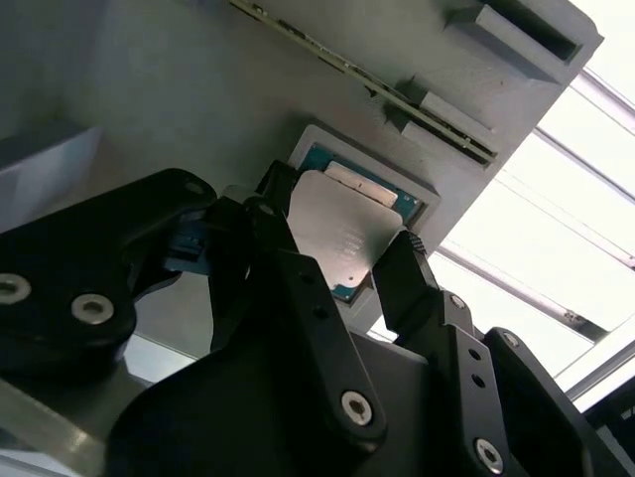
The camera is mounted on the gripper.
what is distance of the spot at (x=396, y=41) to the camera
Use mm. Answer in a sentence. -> I'd estimate 132 millimeters.
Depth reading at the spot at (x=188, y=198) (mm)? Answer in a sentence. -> The spot at (x=188, y=198) sits about 104 millimeters away.
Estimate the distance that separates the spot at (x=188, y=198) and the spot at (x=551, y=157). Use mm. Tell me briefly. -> Around 141 millimeters, point to point.
